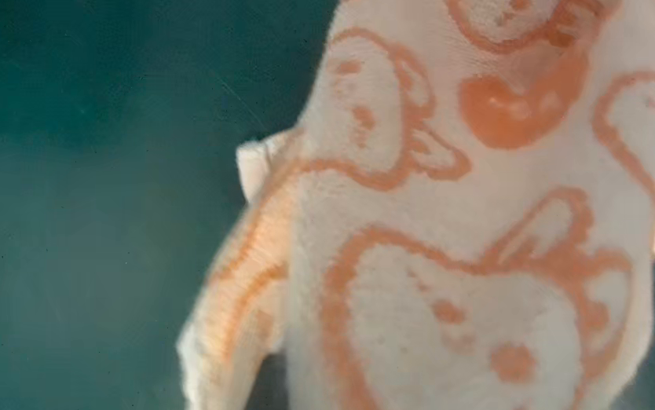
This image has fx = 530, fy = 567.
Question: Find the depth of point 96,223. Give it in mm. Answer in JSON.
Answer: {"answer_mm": 268}

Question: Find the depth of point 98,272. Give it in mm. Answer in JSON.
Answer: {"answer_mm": 275}

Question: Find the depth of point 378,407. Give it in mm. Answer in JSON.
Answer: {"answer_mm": 84}

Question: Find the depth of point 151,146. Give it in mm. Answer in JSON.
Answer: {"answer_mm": 248}

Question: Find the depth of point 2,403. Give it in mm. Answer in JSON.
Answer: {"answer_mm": 315}

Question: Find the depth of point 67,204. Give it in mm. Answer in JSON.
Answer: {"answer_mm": 270}

